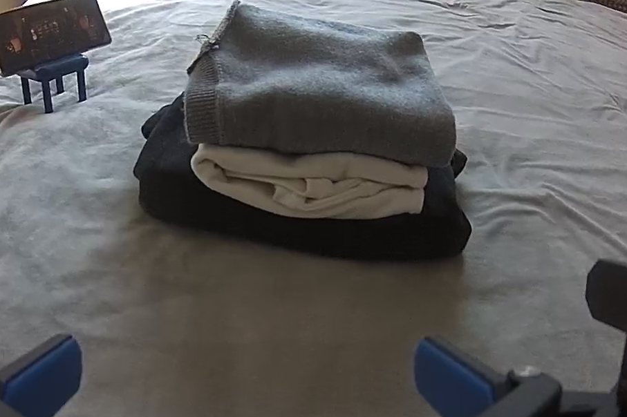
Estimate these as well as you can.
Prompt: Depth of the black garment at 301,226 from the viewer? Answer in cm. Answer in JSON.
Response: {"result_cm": 38.6}

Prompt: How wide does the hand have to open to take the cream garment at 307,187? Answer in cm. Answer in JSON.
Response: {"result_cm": 4.6}

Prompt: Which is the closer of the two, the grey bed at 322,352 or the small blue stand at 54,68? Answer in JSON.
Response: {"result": "grey bed"}

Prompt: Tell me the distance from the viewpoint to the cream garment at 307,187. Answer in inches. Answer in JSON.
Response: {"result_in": 14.5}

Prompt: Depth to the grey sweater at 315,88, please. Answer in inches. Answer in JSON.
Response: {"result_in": 14.0}

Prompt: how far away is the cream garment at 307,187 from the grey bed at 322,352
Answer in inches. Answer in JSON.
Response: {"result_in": 4.6}

